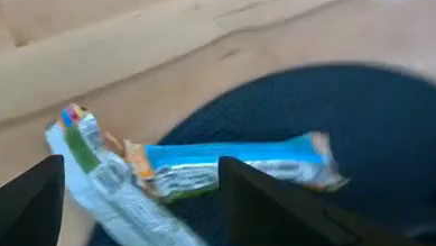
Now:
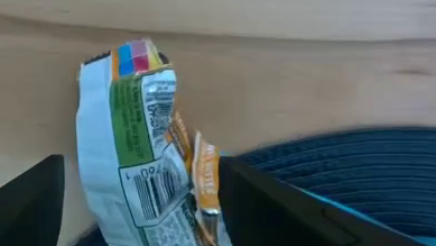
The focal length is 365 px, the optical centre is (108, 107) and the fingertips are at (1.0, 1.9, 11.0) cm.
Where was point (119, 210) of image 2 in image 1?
[97, 198]
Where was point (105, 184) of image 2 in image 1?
[83, 187]
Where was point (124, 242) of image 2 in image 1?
[108, 215]
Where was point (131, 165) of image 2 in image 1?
[91, 171]
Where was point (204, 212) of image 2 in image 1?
[144, 180]
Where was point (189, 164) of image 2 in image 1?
[126, 158]
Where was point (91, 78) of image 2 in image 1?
[53, 136]
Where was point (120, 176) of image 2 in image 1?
[89, 179]
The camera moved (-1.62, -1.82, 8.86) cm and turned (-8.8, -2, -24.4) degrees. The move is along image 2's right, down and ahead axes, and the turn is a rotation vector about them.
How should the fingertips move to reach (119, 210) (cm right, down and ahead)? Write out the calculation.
In image 1: (97, 198)
Lens distortion: small
Corrected for the turn = (97, 198) rotated by (8.8, 2, 24.4) degrees = (85, 132)
Parallax in y = 132 - 210 = -78 px
Pixels from centre = 132 - 107 = 25 px
Depth = (focal length * move down - pixels from centre * move ahead) / parallax = (365 * (-1.82) - 25 * 8.86) / (-78) = (-664.3 - 221.5) / (-78) = -885.8 / (-78) = 11.4 cm
Right of the camera = (x - centre x) * depth / focal length = (119 - 108) * 11.4 / 365 = 0.3 cm
Down from the camera = (y - centre y) * depth / focal length = (210 - 107) * 11.4 / 365 = 3.2 cm
From the fingertips = (right, down, depth) - fingertips = (0.3, 3.2, 11.4) - (1.0, 1.9, 11.0) = (-0.7, 1.3, 0.4) cm
Between the fingers? maybe
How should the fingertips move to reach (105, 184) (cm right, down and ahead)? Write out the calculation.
In image 1: (83, 187)
Lens distortion: small
Corrected for the turn = (83, 187) rotated by (8.8, 2, 24.4) degrees = (77, 117)
Parallax in y = 117 - 184 = -67 px
Pixels from centre = 117 - 107 = 10 px
Depth = (focal length * move down - pixels from centre * move ahead) / parallax = (365 * (-1.82) - 10 * 8.86) / (-67) = (-664.3 - 88.6) / (-67) = -752.9 / (-67) = 11.2 cm
Right of the camera = (x - centre x) * depth / focal length = (105 - 108) * 11.2 / 365 = -0.1 cm
Down from the camera = (y - centre y) * depth / focal length = (184 - 107) * 11.2 / 365 = 2.4 cm
From the fingertips = (right, down, depth) - fingertips = (-0.1, 2.4, 11.2) - (1.0, 1.9, 11.0) = (-1.1, 0.5, 0.2) cm
Between the fingers? yes
